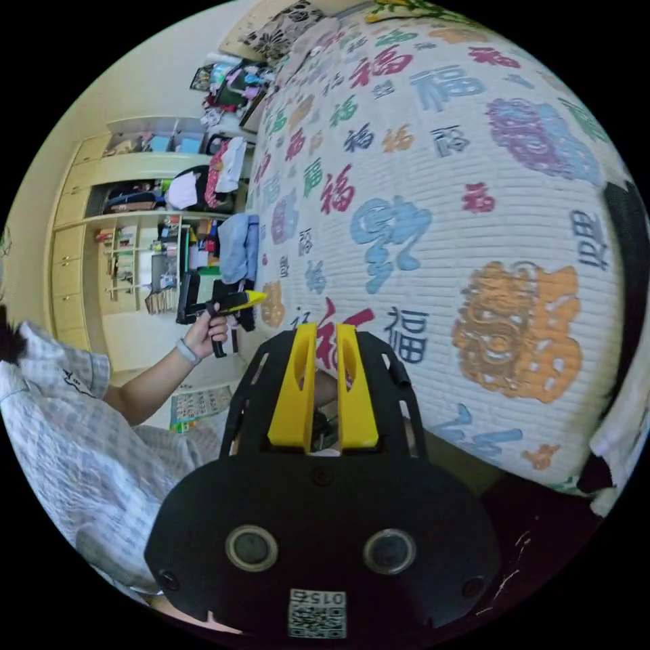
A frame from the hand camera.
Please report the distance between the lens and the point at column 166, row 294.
Around 170.8 cm
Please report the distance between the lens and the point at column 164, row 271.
Around 180.6 cm
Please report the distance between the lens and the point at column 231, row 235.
Around 62.9 cm
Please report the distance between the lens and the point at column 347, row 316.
Around 35.5 cm
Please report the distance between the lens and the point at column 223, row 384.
Around 203.7 cm
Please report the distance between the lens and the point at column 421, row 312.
Around 24.4 cm
